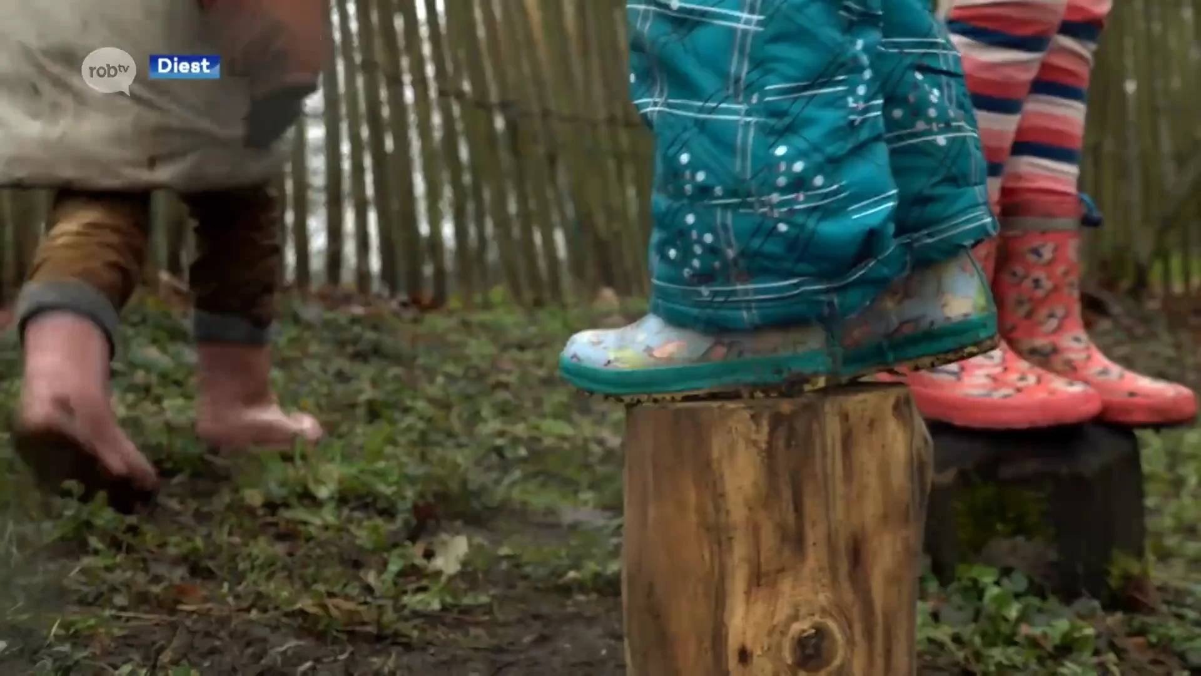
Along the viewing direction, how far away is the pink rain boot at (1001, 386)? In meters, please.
1.54 meters.
